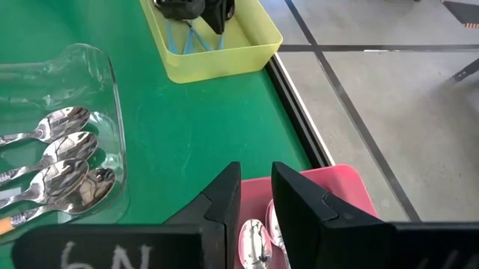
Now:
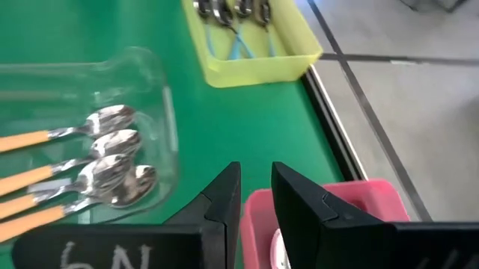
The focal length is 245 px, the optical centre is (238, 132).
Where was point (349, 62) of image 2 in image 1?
[324, 53]
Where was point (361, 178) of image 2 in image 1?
[327, 165]
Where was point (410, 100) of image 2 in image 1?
[385, 87]
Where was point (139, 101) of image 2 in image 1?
[93, 102]
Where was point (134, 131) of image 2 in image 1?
[89, 134]
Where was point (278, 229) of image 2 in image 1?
[245, 222]
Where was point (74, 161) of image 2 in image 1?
[25, 169]
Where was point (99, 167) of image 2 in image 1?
[50, 174]
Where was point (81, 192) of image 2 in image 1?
[33, 201]
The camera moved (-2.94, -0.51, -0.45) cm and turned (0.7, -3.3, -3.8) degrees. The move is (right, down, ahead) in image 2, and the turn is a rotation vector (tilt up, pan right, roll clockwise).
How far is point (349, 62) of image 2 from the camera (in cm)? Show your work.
In image 1: (324, 53)
Lens distortion: small
Without the rotation = (324, 53) rotated by (-0.7, 3.3, 3.8) degrees = (345, 61)
Disparity in x = 345 - 349 = -4 px, too small to triangulate
Depth ~ 183.4 cm
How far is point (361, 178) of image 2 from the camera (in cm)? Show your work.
In image 1: (327, 165)
Lens distortion: small
Without the rotation = (327, 165) rotated by (-0.7, 3.3, 3.8) degrees = (341, 175)
Disparity in x = 341 - 361 = -20 px
Pixels from centre = 341 - 238 = 103 px
Depth = (focal length * move right - pixels from centre * move ahead) / disparity = (245 * (-2.94) - 103 * (-0.45)) / (-20) = (-720.3 - (-46.35)) / (-20) = -673.95 / (-20) = 33.7 cm
